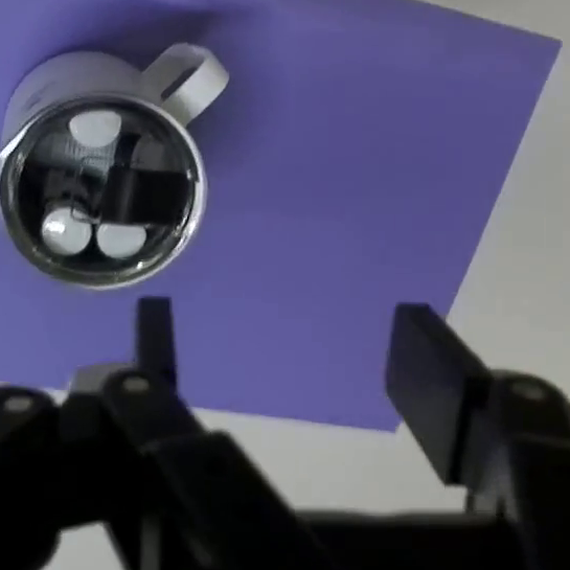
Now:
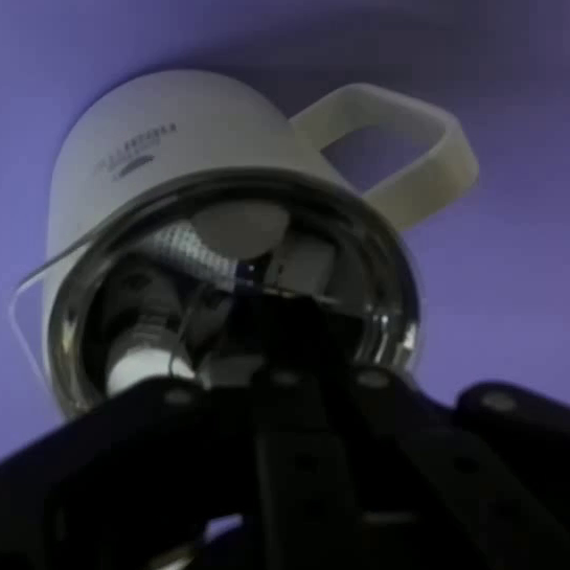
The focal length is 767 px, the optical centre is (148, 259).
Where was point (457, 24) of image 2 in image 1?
[257, 22]
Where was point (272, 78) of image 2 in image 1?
[143, 58]
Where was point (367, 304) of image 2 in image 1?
[177, 171]
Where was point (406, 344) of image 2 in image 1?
[198, 192]
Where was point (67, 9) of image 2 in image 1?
[11, 17]
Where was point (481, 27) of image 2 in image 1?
[272, 24]
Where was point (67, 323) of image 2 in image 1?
[12, 182]
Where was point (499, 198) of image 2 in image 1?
[298, 135]
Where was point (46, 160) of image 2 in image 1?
[1, 113]
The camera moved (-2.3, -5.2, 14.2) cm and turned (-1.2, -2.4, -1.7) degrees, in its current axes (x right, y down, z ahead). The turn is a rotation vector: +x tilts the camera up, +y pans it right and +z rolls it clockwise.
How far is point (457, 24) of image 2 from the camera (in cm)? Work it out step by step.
In image 1: (257, 22)
Lens distortion: small
Without the rotation = (257, 22) rotated by (1.2, 2.4, 1.7) degrees = (298, 6)
Parallax in x = 298 − 457 = -159 px
Pixels from centre = 298 − 148 = 150 px
Depth = (focal length × move right − pixels from centre × move ahead) / parallax = (767 × (-2.3) − 150 × 14.2) / (-159) = (-1764.1 − 2130) / (-159) = -3894.1 / (-159) = 24.5 cm
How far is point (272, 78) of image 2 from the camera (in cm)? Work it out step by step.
In image 1: (143, 58)
Lens distortion: small
Without the rotation = (143, 58) rotated by (1.2, 2.4, 1.7) degrees = (181, 41)
Parallax in x = 181 − 272 = -91 px
Pixels from centre = 181 − 148 = 33 px
Depth = (focal length × move right − pixels from centre × move ahead) / parallax = (767 × (-2.3) − 33 × 14.2) / (-91) = (-1764.1 − 468.6) / (-91) = -2232.7 / (-91) = 24.5 cm
